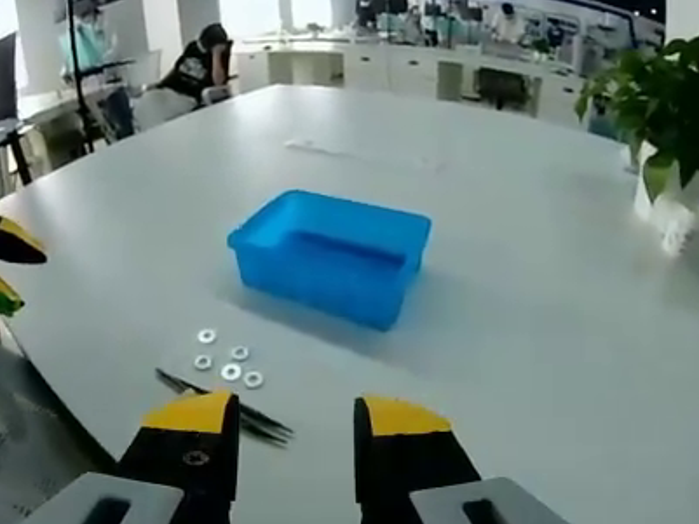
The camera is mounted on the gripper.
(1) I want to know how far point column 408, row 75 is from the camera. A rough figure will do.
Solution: 98 in
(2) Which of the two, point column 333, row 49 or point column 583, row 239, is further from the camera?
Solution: Point column 333, row 49
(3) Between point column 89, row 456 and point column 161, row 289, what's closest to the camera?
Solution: Point column 89, row 456
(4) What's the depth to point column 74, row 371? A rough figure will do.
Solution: 10 in
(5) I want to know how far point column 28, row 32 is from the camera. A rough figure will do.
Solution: 81 in
